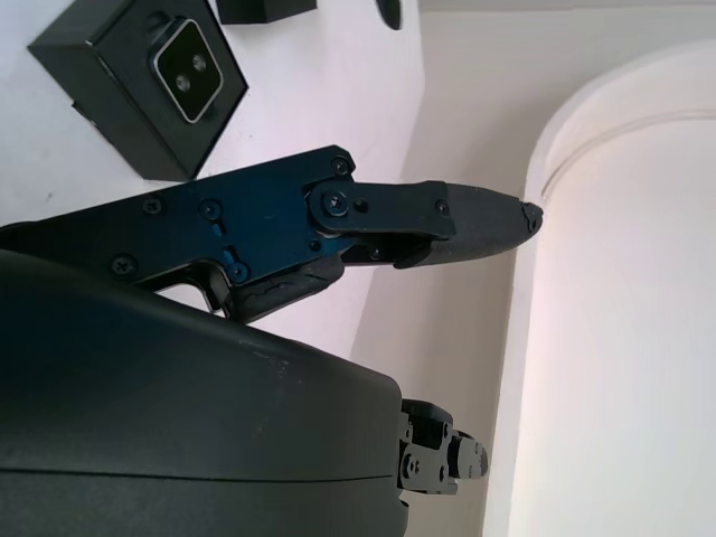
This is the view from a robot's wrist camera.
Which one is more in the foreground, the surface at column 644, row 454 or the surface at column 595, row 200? surface at column 644, row 454
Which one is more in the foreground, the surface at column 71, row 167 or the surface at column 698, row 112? surface at column 71, row 167
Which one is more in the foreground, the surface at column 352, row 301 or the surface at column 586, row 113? surface at column 352, row 301
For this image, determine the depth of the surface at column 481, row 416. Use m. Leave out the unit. 0.599
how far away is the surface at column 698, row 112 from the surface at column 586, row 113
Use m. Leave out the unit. 0.193
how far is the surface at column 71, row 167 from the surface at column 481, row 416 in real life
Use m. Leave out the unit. 0.548
